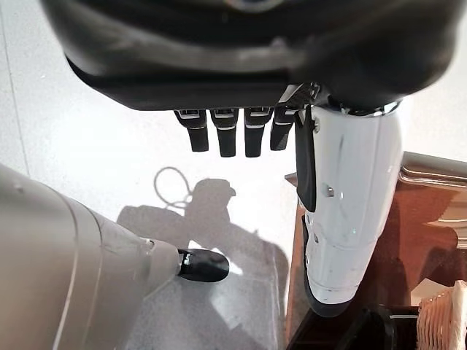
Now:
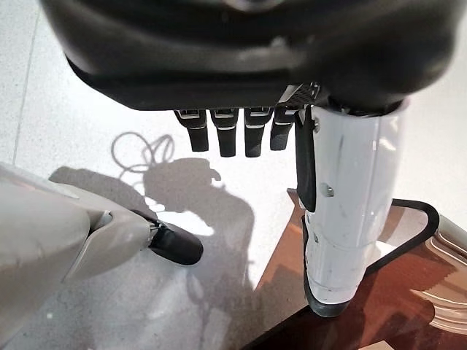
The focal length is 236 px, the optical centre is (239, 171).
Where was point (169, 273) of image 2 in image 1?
[202, 295]
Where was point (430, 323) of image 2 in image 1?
[457, 246]
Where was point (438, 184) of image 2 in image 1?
[422, 116]
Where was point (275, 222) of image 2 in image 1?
[283, 212]
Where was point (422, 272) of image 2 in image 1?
[429, 203]
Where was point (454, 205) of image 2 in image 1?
[445, 128]
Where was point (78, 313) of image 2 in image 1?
out of view
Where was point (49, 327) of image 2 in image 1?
out of view
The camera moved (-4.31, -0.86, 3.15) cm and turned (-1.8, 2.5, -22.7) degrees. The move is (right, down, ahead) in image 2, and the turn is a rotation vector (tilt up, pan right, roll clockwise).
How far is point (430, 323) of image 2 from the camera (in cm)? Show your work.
Same point in image 1: (457, 246)
Lens distortion: small
Corrected for the turn = (457, 246) rotated by (1.8, -2.5, 22.7) degrees = (395, 308)
Parallax in x = 395 - 430 = -35 px
Pixels from centre = 395 - 239 = 156 px
Depth = (focal length * move right - pixels from centre * move ahead) / parallax = (236 * (-4.31) - 156 * 3.15) / (-35) = (-1017.16 - 491.4) / (-35) = -1508.56 / (-35) = 43.1 cm
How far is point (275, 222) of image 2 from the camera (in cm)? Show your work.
Same point in image 1: (283, 212)
Lens distortion: small
Corrected for the turn = (283, 212) rotated by (1.8, -2.5, 22.7) degrees = (255, 216)
Parallax in x = 255 - 275 = -20 px
Pixels from centre = 255 - 239 = 16 px
Depth = (focal length * move right - pixels from centre * move ahead) / parallax = (236 * (-4.31) - 16 * 3.15) / (-20) = (-1017.16 - 50.4) / (-20) = -1067.56 / (-20) = 53.4 cm
